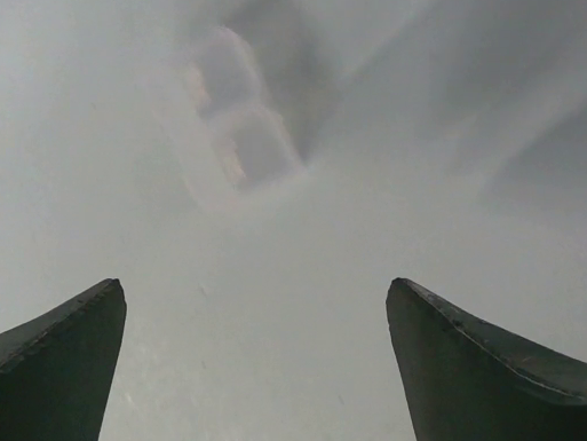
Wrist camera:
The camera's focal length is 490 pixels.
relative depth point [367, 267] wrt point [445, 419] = 82 mm
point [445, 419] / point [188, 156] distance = 136 mm
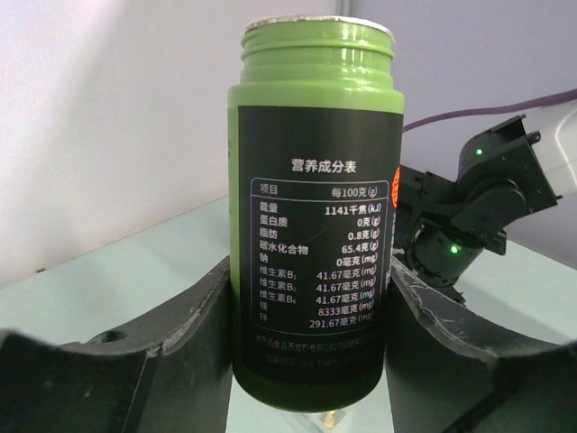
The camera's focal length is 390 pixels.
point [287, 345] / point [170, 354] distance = 37 mm
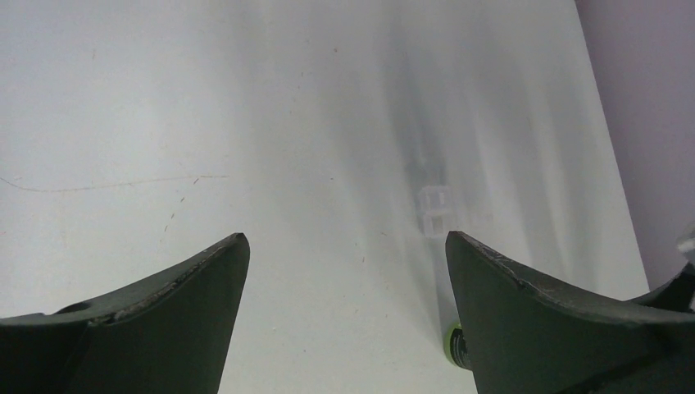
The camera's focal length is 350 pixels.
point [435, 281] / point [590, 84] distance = 556 mm
